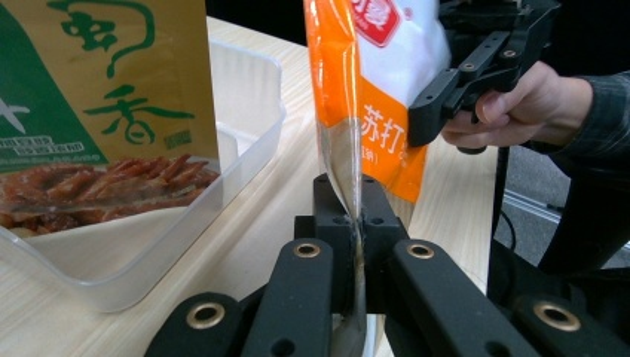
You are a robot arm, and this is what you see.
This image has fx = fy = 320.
Operator: How far is the spot at <507, 48> from me, looking through this camera in cm? Tell me briefly.
Robot: Close to 18.2 cm.
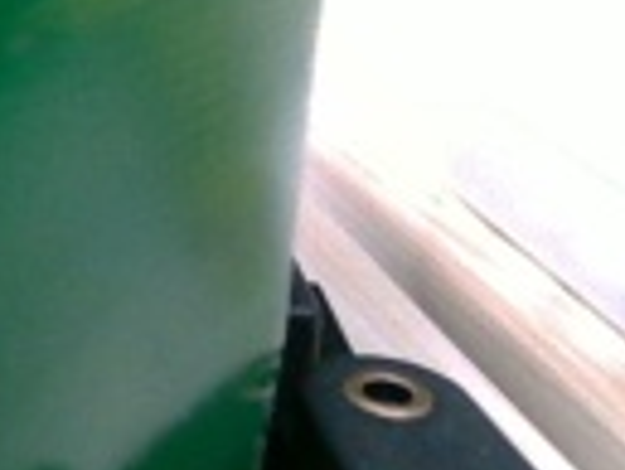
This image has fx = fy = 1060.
Operator: How far is the spot at <302, 380> from me, looking through this camera in cm? Tell me briefly.
Robot: Close to 8.2 cm.
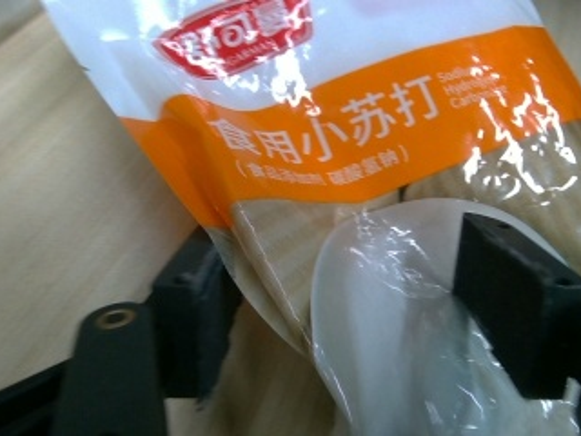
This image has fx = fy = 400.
Operator: How far is the spot at <325, 66> from me, looking through this camera in cm? Tell me briefly.
Robot: Close to 11.0 cm.
